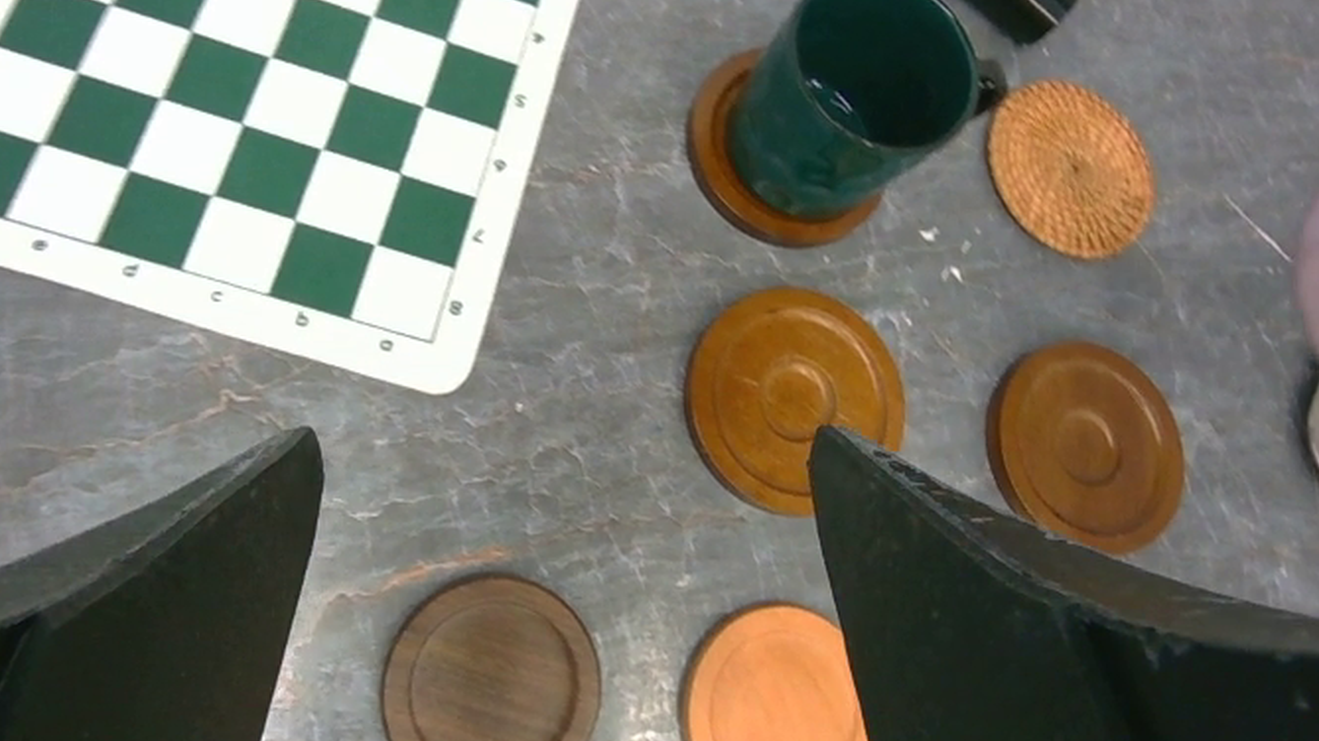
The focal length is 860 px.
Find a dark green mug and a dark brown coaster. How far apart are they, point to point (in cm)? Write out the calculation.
Dark green mug: at (866, 89), depth ≈ 42.4 cm
Dark brown coaster: at (495, 680), depth ≈ 34.7 cm
Offset in the image plane ≈ 31.8 cm
Depth offset = 42.4 - 34.7 = 7.7 cm
Straight-line distance = √(offset in the image plane² + depth offset²) = √(31.8² + 7.7²) = 32.7 cm
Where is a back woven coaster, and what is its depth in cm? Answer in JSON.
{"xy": [1063, 144], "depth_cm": 48.1}
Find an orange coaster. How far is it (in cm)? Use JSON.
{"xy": [773, 716], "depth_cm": 36.8}
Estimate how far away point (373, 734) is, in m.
0.338
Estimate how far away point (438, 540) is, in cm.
36.1
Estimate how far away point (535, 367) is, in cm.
38.9
